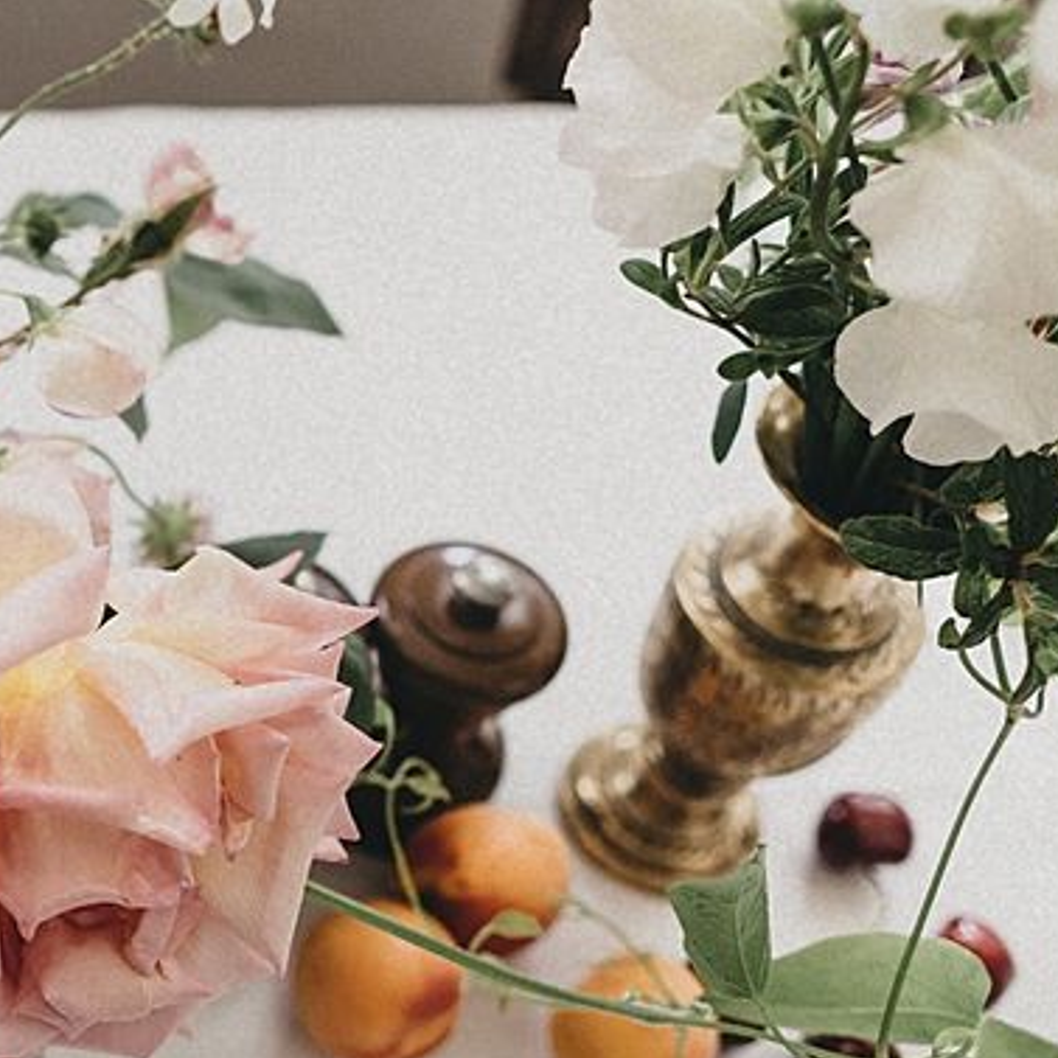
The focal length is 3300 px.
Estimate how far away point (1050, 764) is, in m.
1.095
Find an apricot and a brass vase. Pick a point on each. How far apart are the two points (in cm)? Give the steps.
Apricot: pixel (374, 989), depth ≈ 97.8 cm
Brass vase: pixel (739, 680), depth ≈ 98.1 cm
Gap across the image ≈ 14.2 cm
Depth gap = 98.1 - 97.8 = 0.3 cm
Straight-line distance = √(gap across the image² + depth gap²) = √(14.2² + 0.3²) = 14.2 cm
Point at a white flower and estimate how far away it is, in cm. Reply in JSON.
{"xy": [669, 74], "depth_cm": 73.5}
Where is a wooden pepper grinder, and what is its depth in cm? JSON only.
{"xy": [464, 655], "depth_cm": 97.2}
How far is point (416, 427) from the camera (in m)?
1.186
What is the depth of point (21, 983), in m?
0.746
